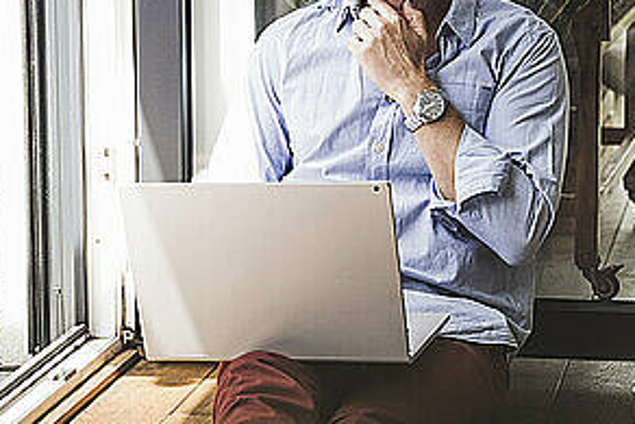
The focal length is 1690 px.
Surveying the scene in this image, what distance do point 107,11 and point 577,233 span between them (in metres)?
1.10

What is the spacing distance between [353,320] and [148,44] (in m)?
1.10

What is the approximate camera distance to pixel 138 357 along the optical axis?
3682mm

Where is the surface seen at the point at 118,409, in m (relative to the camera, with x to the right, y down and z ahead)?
(-0.39, 0.39, 3.34)

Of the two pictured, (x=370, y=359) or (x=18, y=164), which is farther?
(x=18, y=164)

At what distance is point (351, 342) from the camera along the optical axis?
112 inches

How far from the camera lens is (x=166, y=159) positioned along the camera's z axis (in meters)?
3.70

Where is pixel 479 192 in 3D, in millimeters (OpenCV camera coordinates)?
(294, -36, 3099)

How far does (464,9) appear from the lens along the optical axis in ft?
10.8

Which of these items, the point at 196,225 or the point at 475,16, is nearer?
the point at 196,225

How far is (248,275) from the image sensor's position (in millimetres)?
2824

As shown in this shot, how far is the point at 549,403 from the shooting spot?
3367mm

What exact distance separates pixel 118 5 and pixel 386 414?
1314 mm

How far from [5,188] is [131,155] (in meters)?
0.37

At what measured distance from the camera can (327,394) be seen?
2.92 m

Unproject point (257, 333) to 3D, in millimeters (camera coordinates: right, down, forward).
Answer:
(-102, 208, 2892)

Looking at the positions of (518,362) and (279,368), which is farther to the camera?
(518,362)

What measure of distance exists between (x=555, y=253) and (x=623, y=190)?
0.19 meters

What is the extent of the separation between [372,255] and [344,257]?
46 mm

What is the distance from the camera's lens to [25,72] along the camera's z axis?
11.3ft

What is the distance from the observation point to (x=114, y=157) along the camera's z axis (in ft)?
12.1
